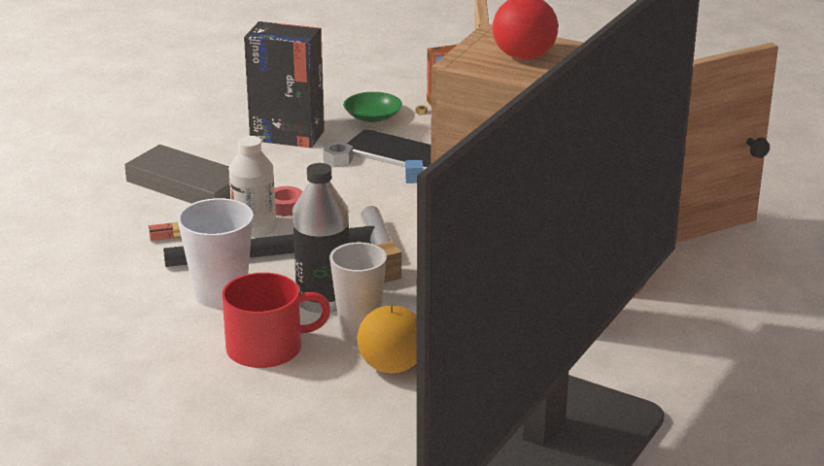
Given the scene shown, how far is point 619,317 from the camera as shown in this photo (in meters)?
1.90

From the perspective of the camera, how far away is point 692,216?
6.716 feet

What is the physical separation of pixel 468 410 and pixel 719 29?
4.756 feet

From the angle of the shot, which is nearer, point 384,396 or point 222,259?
point 384,396

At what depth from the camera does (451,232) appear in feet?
4.26

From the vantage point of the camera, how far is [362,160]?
7.435ft

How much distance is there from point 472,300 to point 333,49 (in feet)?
4.32

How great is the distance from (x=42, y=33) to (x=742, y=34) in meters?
1.21

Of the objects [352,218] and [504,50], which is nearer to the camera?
[504,50]

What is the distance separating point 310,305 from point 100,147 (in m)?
0.56

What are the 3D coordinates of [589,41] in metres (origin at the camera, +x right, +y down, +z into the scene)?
(0.167, -0.181, 1.467)

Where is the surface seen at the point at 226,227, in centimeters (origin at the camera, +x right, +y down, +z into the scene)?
(-23.1, -0.7, 194.4)

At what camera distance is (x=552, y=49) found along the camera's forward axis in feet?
6.46

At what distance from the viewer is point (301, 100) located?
2265mm

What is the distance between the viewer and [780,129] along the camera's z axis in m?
2.36

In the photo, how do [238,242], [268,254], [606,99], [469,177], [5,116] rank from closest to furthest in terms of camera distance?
[469,177], [606,99], [238,242], [268,254], [5,116]

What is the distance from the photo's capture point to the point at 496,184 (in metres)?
1.35
